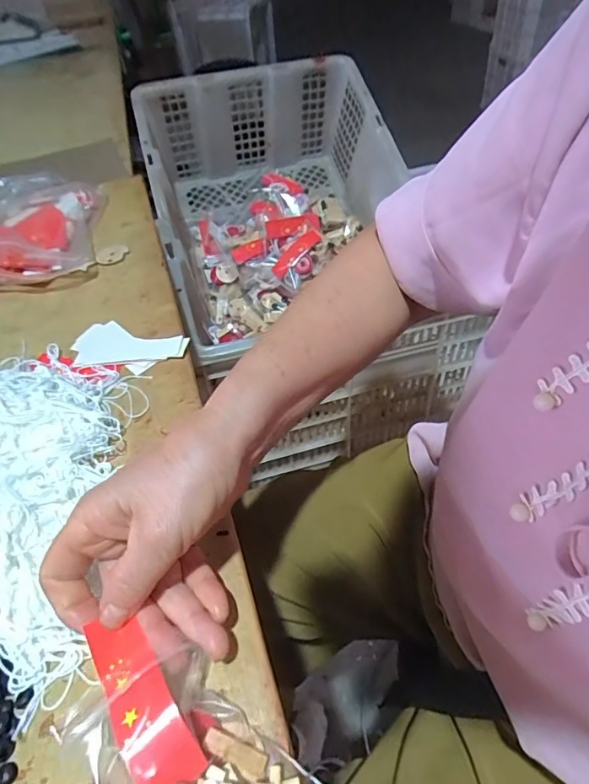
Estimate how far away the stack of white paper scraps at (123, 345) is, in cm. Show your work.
Endpoints: (75, 340), (182, 357)
Actual span: about 10.0 cm
Span in pixels = sqrt((182 - 75)^2 + (357 - 340)^2) = 108 px
Focal length: about 470 px
Depth = focal length * actual span / span in pixels = 470 * 10.0 / 108 = 43.5 cm
